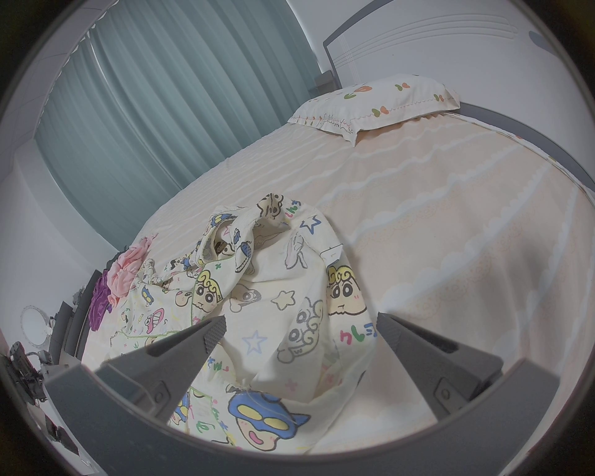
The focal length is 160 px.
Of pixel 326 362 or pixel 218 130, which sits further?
pixel 218 130

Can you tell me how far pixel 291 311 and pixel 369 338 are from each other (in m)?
0.068

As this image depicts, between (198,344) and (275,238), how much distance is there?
0.138 metres

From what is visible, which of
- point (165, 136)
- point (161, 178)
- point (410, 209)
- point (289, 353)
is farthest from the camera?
point (161, 178)

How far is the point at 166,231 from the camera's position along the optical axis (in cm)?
51.4

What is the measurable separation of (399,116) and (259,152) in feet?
1.774

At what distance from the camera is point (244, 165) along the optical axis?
0.575m

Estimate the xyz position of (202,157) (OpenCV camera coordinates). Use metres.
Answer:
(-0.874, -0.744, 1.247)

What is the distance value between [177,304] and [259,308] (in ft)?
0.444

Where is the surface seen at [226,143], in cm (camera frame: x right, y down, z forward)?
(-62.5, -83.9, 122.7)

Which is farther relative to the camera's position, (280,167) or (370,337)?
(280,167)

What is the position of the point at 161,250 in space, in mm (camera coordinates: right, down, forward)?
(-414, 37, 400)

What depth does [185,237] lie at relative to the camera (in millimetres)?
359

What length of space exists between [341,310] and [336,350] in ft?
0.091

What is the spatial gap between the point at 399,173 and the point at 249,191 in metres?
0.304

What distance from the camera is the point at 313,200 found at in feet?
0.749

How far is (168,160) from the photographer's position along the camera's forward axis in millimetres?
1168

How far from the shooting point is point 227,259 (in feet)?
0.562

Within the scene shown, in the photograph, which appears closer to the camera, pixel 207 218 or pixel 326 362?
pixel 326 362

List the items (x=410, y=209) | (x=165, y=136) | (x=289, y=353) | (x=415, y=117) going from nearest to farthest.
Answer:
(x=289, y=353) < (x=410, y=209) < (x=415, y=117) < (x=165, y=136)

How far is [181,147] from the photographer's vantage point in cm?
113.6

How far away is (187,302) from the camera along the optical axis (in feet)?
0.564

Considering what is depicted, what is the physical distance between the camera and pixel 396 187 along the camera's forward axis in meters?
0.178
